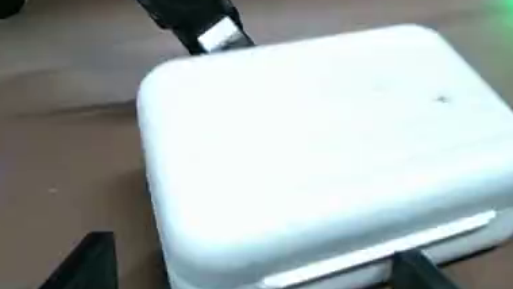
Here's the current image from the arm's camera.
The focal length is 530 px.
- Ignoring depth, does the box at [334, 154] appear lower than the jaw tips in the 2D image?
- No.
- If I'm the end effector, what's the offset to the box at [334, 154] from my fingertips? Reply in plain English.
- The gripper-frame move from the fingertips to the box is 0.020m right, 0.031m up and 0.013m back.
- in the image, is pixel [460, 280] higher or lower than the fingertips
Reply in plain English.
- In the image, pixel [460, 280] appears lower than the fingertips.
